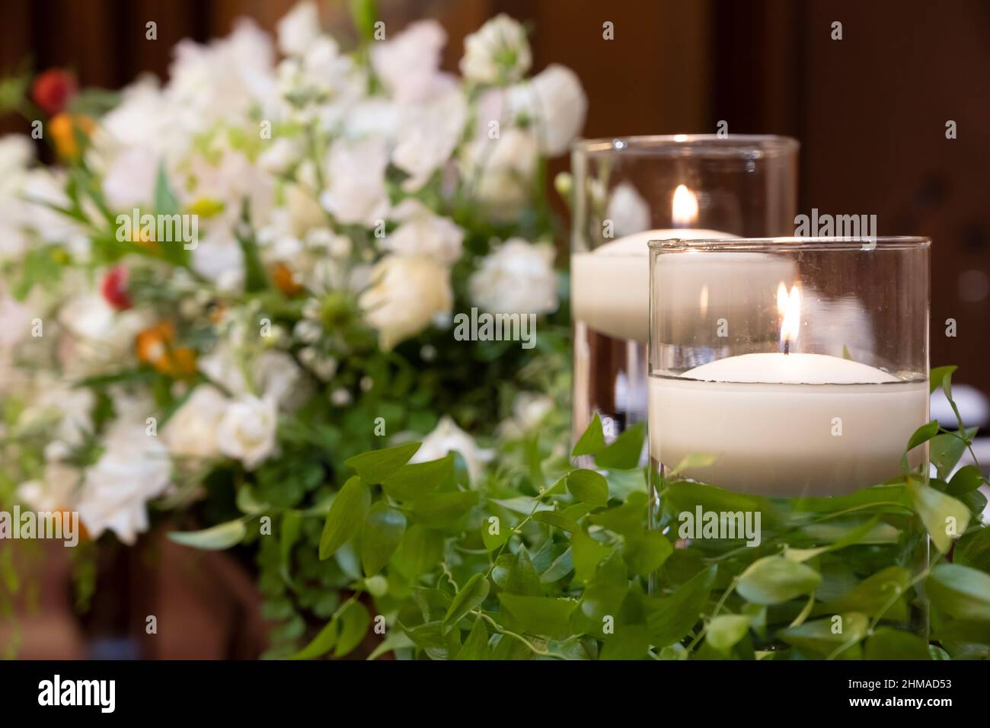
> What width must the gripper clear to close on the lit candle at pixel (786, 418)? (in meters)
0.096 m
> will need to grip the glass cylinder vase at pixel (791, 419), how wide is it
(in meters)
0.098 m
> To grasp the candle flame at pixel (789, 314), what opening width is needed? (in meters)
0.007 m
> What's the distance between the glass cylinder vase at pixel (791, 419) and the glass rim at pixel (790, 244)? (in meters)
0.060 m
